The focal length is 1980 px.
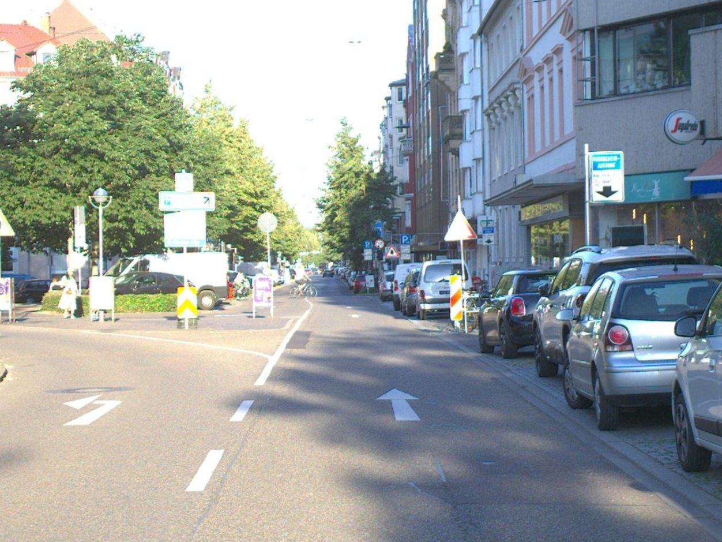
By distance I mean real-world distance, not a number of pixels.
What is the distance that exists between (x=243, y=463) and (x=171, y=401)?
26.3ft

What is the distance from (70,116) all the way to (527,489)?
59.4 metres

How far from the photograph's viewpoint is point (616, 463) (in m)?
15.8

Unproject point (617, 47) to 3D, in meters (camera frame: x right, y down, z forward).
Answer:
(6.85, -5.94, 52.84)

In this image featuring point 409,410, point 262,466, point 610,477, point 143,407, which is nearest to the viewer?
point 610,477

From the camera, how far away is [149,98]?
79.3 meters

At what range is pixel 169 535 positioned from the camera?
38.3 ft

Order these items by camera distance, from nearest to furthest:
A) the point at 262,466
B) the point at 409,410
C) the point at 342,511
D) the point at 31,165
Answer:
the point at 342,511
the point at 262,466
the point at 409,410
the point at 31,165

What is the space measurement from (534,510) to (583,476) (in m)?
1.99

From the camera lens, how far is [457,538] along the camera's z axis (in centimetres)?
1151

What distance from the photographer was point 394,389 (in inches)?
995

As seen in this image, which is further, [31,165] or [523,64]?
[523,64]

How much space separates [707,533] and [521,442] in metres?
5.72

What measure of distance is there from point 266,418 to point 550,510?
8054mm

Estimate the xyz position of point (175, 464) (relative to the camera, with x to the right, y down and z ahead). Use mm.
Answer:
(-1480, 1536, 15776)

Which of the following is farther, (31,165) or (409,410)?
(31,165)

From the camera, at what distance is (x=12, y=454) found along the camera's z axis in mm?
17033

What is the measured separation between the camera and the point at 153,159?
7135 cm

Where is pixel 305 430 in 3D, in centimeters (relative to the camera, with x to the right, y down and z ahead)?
(-53, 152, 1894)

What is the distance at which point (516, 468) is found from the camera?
1532cm

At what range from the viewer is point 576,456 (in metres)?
16.4

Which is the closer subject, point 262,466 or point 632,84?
point 262,466

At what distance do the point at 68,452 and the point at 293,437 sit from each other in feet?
7.44
